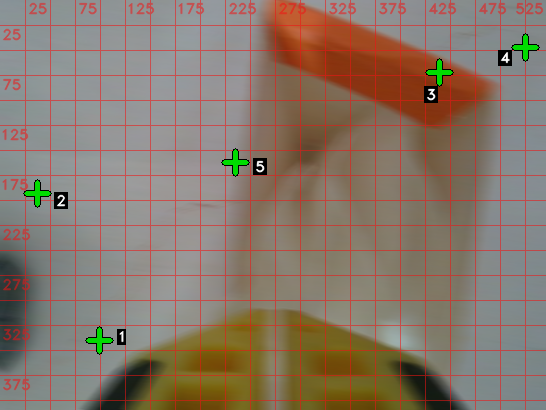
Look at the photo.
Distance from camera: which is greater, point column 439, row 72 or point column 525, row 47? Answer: point column 525, row 47
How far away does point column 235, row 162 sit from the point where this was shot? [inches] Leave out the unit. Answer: 7.9
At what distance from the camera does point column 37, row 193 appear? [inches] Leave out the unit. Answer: 7.8
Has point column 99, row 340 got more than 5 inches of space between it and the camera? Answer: Yes.
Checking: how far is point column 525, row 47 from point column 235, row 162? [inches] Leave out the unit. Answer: 7.6
